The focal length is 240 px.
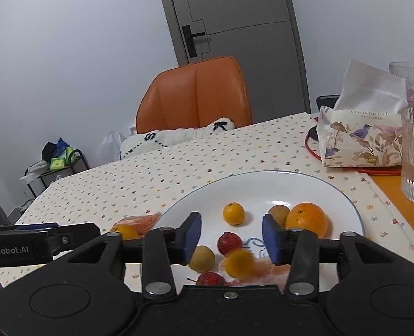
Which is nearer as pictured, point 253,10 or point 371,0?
point 371,0

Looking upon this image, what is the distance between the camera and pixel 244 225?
26.7 centimetres

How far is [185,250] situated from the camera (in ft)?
0.316

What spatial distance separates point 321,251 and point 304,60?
5.925ft

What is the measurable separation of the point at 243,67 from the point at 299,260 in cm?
173.1

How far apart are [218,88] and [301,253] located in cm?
76.5

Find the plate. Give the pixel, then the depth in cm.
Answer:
(348, 205), 19.8 cm

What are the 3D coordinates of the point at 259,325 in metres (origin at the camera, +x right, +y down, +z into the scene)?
(0.011, 0.035, 0.045)

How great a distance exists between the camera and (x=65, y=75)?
1603mm

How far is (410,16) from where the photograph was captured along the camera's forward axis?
1.502 ft

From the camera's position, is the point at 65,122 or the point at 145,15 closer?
the point at 145,15

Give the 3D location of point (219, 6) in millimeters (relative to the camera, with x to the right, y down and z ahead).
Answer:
(62, -1109, 1412)

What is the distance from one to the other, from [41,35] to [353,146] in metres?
2.210

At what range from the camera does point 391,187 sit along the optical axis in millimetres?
243

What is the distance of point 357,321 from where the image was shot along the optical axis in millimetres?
39

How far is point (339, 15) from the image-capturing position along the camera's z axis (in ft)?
2.930

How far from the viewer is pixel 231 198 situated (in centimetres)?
29.2

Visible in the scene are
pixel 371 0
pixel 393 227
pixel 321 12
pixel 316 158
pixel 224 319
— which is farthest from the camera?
pixel 321 12
